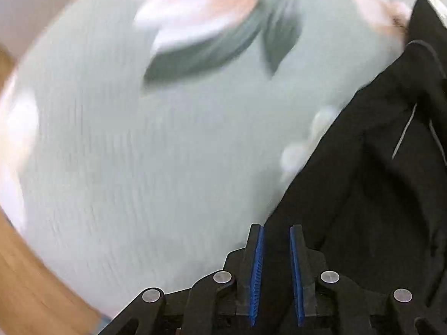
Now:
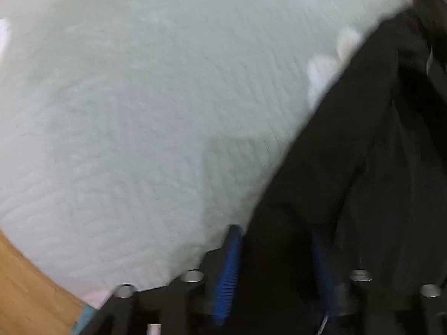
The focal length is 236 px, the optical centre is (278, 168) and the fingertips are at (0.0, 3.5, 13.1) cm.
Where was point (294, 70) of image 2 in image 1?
[269, 160]
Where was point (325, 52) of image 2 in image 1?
[298, 137]
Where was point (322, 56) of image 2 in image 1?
[296, 142]
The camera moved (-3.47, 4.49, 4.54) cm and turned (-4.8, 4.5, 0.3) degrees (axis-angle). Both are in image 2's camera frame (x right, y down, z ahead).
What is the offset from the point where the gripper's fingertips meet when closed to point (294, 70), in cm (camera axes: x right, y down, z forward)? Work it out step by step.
In image 1: (269, 160)
Lens distortion: too large to triangulate
Estimated depth: about 15.5 cm
Right of the camera: about 1.1 cm
Down from the camera: about -6.9 cm
From the fingertips = (right, down, depth) - fingertips = (1.1, -6.9, 15.5) - (0.0, 3.5, 13.1) = (1.1, -10.4, 2.4) cm
Would closing now pinch that exact spot? no
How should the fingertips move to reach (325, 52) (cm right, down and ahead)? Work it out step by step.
In image 1: (298, 137)
Lens distortion: too large to triangulate
Estimated depth: about 16.8 cm
Right of the camera: about 3.7 cm
Down from the camera: about -9.1 cm
From the fingertips = (right, down, depth) - fingertips = (3.7, -9.1, 16.8) - (0.0, 3.5, 13.1) = (3.7, -12.6, 3.7) cm
Would closing now pinch that exact spot? no
